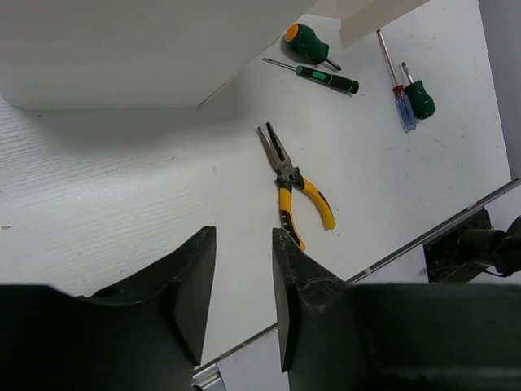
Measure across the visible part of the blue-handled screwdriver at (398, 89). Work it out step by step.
Physical size ≈ 15.9 cm
Opposite edges: (382, 33), (411, 130)
Apparent size = √((411 - 382)² + (130 - 33)²) = 101 px
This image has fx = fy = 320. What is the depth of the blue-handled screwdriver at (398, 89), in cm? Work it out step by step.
Depth = focal length × physical size / apparent size = 320 × 15.9 / 101 = 50.4 cm
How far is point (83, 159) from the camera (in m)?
0.301
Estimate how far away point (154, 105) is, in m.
0.322
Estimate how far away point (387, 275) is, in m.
0.488
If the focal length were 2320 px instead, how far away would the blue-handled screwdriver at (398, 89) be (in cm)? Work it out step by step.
Depth = focal length × physical size / apparent size = 2320 × 15.9 / 101 = 365.2 cm
